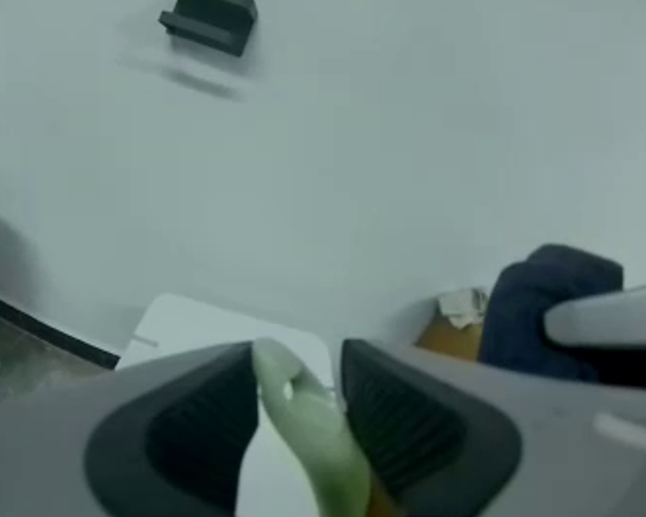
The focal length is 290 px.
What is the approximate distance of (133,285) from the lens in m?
0.710

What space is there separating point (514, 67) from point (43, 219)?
1271 millimetres

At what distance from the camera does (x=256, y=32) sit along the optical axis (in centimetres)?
46.2

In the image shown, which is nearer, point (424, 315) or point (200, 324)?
point (200, 324)

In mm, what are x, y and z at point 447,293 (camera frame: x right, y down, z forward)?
(351, 105, 817)

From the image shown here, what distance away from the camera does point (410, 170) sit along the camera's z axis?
64.2 cm

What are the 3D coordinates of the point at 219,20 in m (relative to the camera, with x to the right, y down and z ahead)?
(-0.193, -0.449, 0.419)

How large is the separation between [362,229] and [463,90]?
15.76 inches

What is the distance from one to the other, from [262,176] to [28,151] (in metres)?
0.625

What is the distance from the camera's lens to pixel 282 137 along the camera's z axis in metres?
0.574

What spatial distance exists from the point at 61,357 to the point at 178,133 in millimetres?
904

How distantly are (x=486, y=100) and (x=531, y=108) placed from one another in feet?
0.474

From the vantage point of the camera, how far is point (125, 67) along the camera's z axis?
453 mm

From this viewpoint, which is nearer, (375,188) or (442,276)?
(375,188)

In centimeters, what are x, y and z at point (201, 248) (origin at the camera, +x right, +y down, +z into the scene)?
(-29.3, -1.7, 67.8)

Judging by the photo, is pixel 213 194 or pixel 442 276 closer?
pixel 213 194

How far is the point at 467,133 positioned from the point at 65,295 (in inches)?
46.89

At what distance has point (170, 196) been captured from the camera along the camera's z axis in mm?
605

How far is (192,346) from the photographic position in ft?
1.752

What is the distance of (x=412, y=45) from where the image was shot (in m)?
0.507

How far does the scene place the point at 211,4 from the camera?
38.3cm
